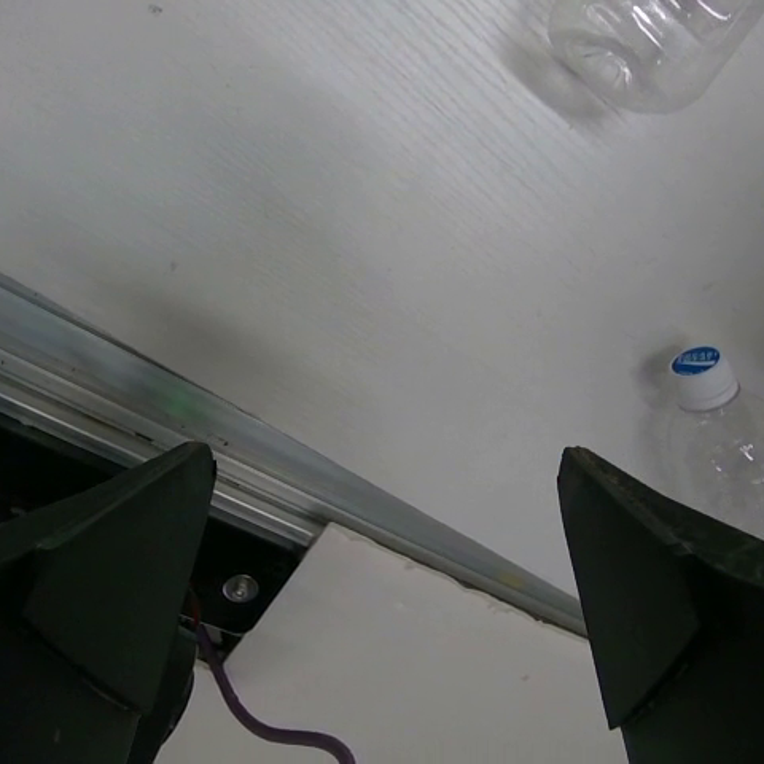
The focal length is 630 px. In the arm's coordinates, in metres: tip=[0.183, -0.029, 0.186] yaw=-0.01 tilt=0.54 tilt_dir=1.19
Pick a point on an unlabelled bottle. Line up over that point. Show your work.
Unlabelled bottle: at (732, 462)
Where the gripper would land: (320, 290)
Gap right in the image ~ 0.218 m
Gap up in the image ~ -0.097 m
Image right, in the arm's axes = (cos(yaw), sin(yaw)) = (cos(-0.01), sin(-0.01)) = (1.000, -0.010)
Image up, in the arm's axes = (-sin(yaw), cos(yaw)) = (0.010, 1.000)
Move = gap right * image right + gap up * image up = 0.218 * (1.000, -0.010) + (-0.097) * (0.010, 1.000) = (0.217, -0.099) m
New position = tip + move = (0.183, -0.029) + (0.217, -0.099) = (0.400, -0.128) m
Distance to move = sqrt(0.217**2 + (-0.099)**2) = 0.239 m
Lined up before moving (within 0.02 m)? 0.239 >= 0.02, so no
